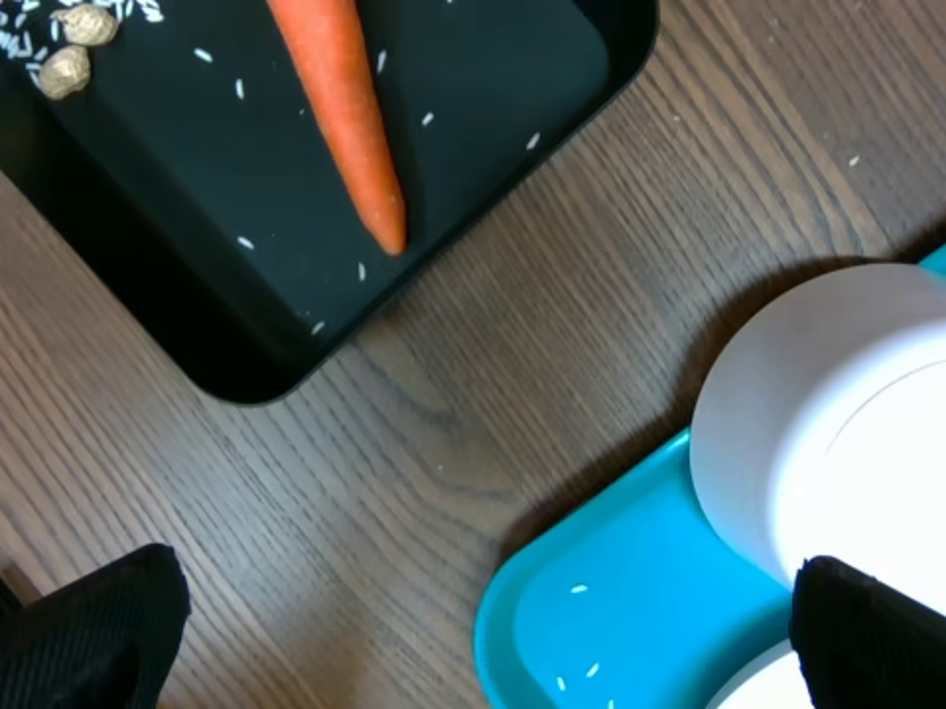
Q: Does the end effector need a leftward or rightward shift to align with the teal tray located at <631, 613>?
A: Right, judging by the image.
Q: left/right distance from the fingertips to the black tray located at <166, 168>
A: Probably 12.0 cm to the left.
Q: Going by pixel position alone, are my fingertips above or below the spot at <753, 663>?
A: In the photo, the fingertips are above the spot at <753, 663>.
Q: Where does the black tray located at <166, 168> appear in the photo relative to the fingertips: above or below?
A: In the photo, the black tray located at <166, 168> is above the fingertips.
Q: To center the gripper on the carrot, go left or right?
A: The carrot? left.
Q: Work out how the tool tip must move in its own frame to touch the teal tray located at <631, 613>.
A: It's 5.4 cm to the right, 12.4 cm down and 10.6 cm forward.
